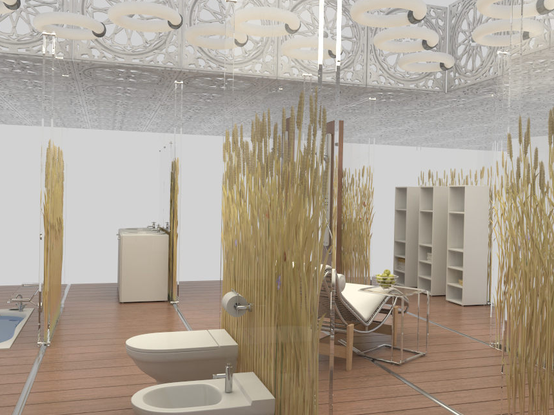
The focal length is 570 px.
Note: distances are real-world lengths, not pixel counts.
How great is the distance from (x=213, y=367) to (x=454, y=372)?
77.8 inches

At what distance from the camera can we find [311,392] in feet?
7.00

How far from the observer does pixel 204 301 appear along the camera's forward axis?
6.97 meters

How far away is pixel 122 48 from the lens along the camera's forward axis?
6.77 metres

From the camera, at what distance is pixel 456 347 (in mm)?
4963

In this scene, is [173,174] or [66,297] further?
[66,297]

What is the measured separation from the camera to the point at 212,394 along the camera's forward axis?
2.77 meters

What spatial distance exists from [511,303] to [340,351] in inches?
65.9

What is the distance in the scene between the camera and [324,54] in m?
2.25

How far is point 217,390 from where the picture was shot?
2740 millimetres

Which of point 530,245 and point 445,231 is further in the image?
point 445,231

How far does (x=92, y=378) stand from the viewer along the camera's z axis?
157 inches

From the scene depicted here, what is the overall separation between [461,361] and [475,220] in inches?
109

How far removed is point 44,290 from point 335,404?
273 centimetres

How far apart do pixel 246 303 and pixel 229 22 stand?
1833 mm

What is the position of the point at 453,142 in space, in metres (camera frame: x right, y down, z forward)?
(2.40, -0.88, 7.74)

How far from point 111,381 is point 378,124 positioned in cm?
871

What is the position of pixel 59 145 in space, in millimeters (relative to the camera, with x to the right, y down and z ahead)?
(-2029, -574, 5378)

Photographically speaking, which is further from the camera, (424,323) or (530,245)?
(424,323)

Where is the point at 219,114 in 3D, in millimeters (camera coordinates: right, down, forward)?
(-1061, -1725, 10605)

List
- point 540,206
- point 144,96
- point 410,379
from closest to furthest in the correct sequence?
point 540,206 < point 410,379 < point 144,96

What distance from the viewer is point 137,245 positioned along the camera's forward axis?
22.2 ft

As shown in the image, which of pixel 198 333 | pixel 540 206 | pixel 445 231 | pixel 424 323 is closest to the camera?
pixel 540 206
